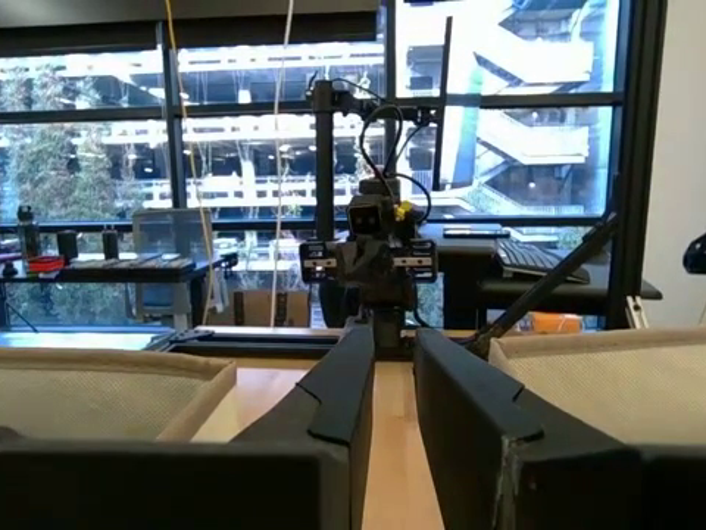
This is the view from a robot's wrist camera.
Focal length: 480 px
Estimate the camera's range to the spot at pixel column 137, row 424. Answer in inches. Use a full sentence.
The spot at pixel column 137, row 424 appears at a camera distance of 8 in.
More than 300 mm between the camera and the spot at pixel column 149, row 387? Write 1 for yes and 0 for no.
0
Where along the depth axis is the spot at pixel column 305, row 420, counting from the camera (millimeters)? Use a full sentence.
The camera is separated from the spot at pixel column 305, row 420 by 64 mm.
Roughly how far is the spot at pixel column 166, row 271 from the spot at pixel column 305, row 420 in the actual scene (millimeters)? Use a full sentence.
A string stretched from the spot at pixel column 166, row 271 to the spot at pixel column 305, row 420 would measure 2277 mm.
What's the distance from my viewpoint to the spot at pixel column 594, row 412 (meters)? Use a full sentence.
Measured from the camera, the spot at pixel column 594, row 412 is 0.24 m away.
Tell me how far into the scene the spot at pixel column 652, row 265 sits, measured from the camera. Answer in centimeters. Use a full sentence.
The z-distance from the camera to the spot at pixel column 652, row 265 is 252 cm.
